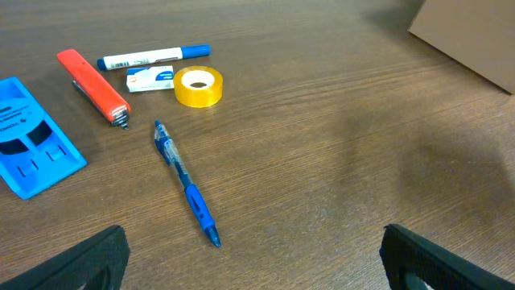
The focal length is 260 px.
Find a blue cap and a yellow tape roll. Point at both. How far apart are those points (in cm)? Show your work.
Blue cap: pixel (197, 51), depth ≈ 34.8 cm
Yellow tape roll: pixel (197, 80), depth ≈ 30.7 cm
Gap in the image plane ≈ 5.0 cm
Depth gap = 34.8 - 30.7 = 4.1 cm
Total distance = √(gap in the image plane² + depth gap²) = √(5.0² + 4.1²) = 6.5 cm
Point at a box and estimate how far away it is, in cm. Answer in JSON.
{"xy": [465, 26], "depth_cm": 39.3}
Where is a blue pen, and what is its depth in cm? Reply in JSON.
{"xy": [165, 145], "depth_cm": 25.0}
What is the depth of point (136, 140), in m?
0.262
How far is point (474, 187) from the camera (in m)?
0.269
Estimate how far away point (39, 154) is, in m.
0.231
